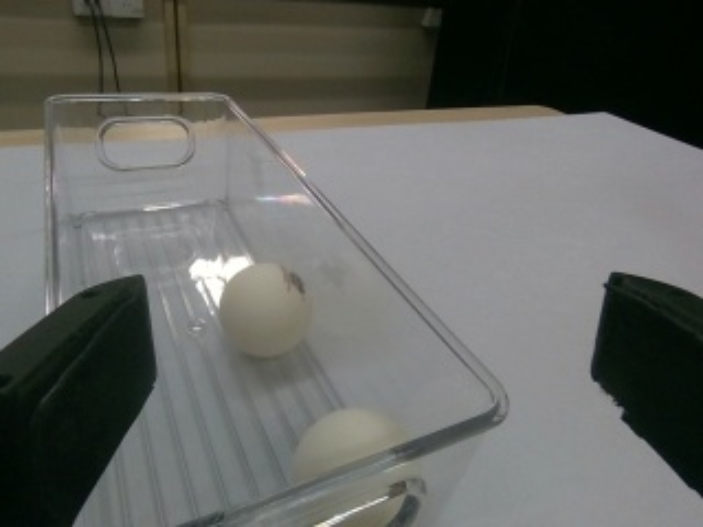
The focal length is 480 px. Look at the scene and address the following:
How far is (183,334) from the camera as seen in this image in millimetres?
220

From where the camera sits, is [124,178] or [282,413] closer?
[282,413]

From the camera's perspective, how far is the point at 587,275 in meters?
0.319

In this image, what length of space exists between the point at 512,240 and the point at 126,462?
0.278 m

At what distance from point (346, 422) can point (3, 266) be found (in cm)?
21.2

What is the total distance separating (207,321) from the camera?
0.229 m

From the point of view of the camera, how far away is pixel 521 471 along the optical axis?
188 mm

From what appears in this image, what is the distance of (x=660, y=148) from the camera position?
1.892ft

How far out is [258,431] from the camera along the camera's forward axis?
0.184 metres

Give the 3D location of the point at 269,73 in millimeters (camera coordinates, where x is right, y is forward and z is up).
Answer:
(-275, 1566, 630)

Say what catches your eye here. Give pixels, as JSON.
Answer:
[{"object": "long clear plastic tray", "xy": [409, 330]}]

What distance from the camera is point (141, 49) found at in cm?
133.9

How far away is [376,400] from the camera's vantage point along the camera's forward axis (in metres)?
0.186

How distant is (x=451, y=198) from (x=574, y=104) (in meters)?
0.863

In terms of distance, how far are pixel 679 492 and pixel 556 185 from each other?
11.92 inches

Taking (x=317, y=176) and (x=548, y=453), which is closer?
(x=548, y=453)

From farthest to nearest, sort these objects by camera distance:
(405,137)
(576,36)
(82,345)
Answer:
(576,36)
(405,137)
(82,345)

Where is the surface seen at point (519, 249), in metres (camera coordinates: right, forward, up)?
(0.115, 0.333, 0.010)
